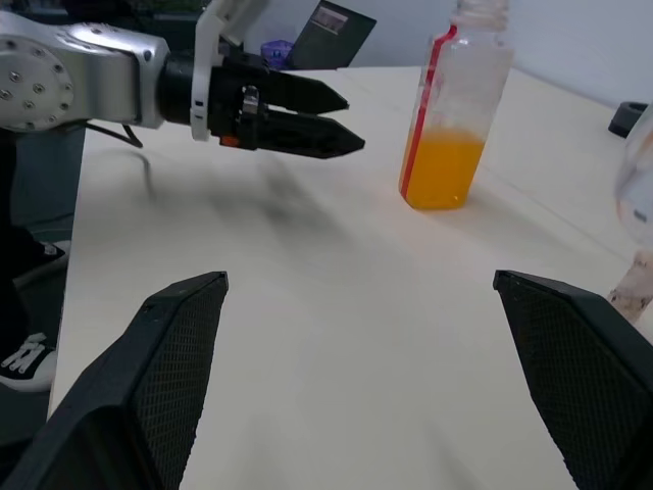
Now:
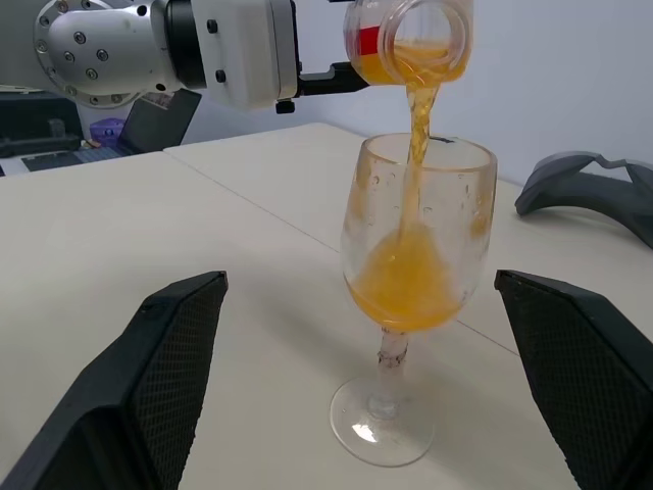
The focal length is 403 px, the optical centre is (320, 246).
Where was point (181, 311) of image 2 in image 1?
on the gripper
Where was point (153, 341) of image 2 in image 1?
on the gripper
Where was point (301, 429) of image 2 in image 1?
[480, 353]
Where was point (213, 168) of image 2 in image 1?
[385, 93]
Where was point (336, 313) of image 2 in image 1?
[519, 254]
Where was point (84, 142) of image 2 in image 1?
hidden
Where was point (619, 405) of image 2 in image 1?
on the gripper
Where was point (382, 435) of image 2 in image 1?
hidden
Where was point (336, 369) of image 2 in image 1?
hidden
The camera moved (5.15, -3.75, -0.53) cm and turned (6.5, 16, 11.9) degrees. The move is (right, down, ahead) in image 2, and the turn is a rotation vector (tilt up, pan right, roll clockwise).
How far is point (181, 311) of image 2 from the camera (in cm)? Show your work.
Match in image 1: it moves with the camera, so can't triangulate
Estimated depth: about 7.4 cm
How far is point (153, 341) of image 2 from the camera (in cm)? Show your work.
Match in image 1: it moves with the camera, so can't triangulate
Estimated depth: about 6.5 cm
